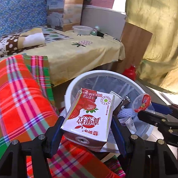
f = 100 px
Between the strawberry milk carton at 89,117 and the surface at 163,87, the one that comes first in depth is the strawberry milk carton at 89,117.
Of the pair the white trash bin at 73,85 and the cup at 142,103, the one farther out is the white trash bin.
Out of the yellow sheet at 81,53 and the bowl at 82,29, closest to the camera is the yellow sheet.
